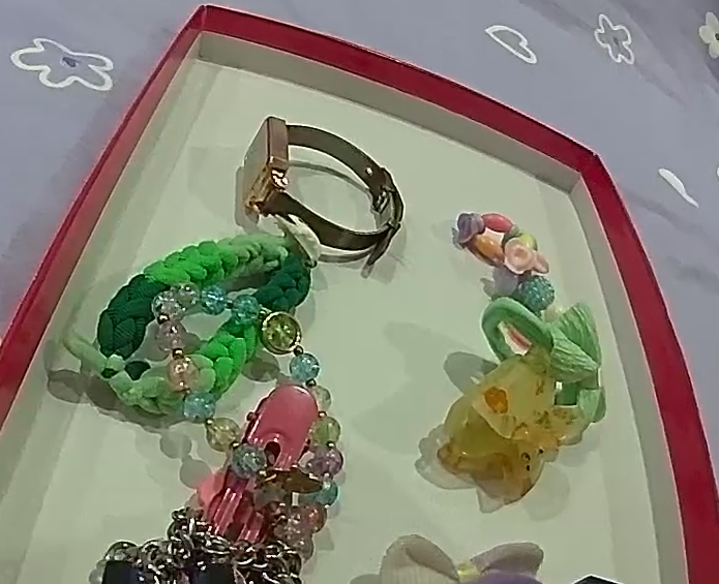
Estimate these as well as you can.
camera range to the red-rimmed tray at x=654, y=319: 246 millimetres
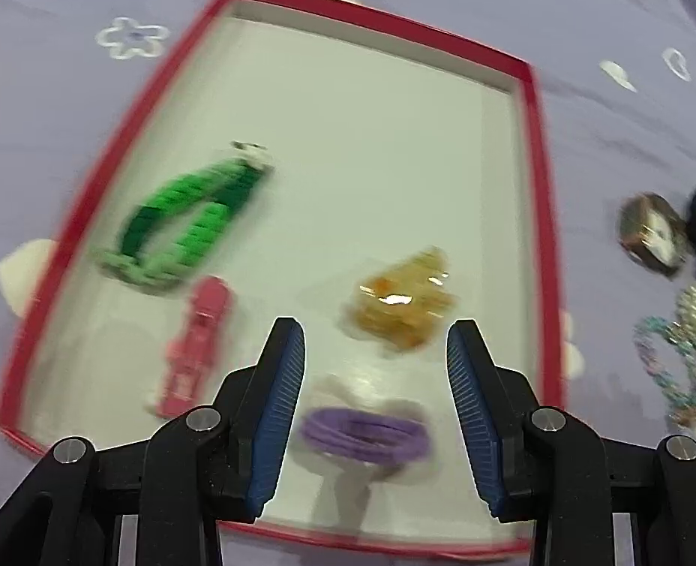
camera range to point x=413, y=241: 227 millimetres
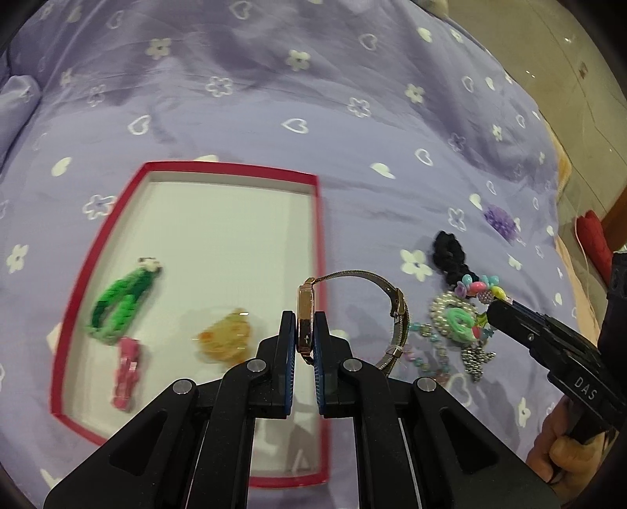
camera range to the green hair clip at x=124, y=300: 158 millimetres
